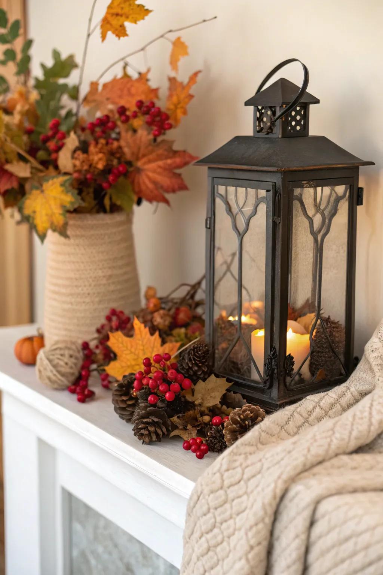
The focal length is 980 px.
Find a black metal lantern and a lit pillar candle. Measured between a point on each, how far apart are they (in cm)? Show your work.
Black metal lantern: at (282, 251), depth ≈ 108.7 cm
Lit pillar candle: at (292, 348), depth ≈ 111.9 cm
Difference in the image plane ≈ 11.0 cm
Depth difference = 111.9 - 108.7 = 3.2 cm
Distance = √(difference in the image plane² + depth difference²) = √(11.0² + 3.2²) = 11.5 cm
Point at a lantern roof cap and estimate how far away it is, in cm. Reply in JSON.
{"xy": [281, 154], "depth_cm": 108.5}
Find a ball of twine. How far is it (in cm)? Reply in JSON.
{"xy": [59, 364], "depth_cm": 128.1}
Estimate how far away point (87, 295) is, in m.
1.412
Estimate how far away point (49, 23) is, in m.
1.790
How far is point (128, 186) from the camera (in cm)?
136.3
